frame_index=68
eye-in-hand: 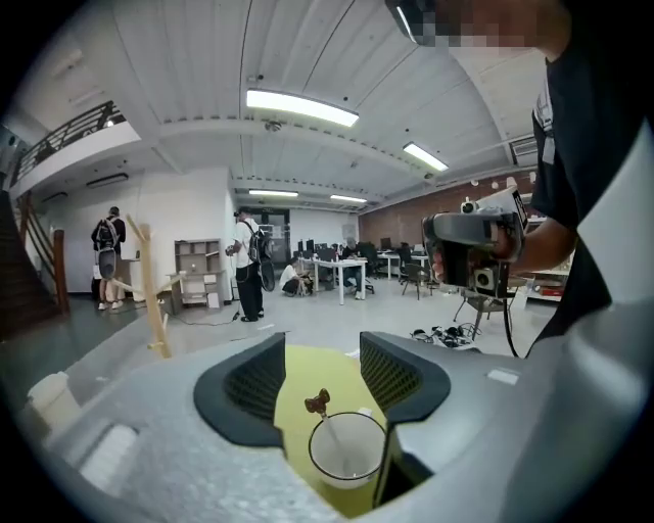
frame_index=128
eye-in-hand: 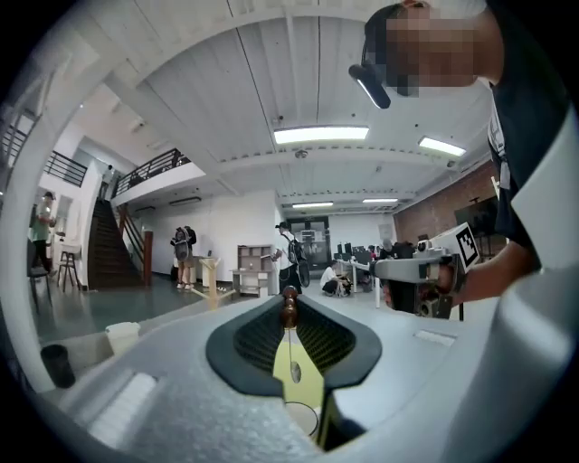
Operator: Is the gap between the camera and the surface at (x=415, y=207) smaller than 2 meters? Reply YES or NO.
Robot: NO
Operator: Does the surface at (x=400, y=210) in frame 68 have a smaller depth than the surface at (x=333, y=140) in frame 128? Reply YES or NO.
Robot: NO
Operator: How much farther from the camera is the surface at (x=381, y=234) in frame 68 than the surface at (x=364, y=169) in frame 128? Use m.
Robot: 3.04 meters
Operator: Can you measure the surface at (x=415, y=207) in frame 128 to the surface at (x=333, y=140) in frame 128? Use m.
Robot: 4.85 meters
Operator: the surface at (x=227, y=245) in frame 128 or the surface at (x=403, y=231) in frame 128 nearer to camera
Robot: The surface at (x=227, y=245) in frame 128
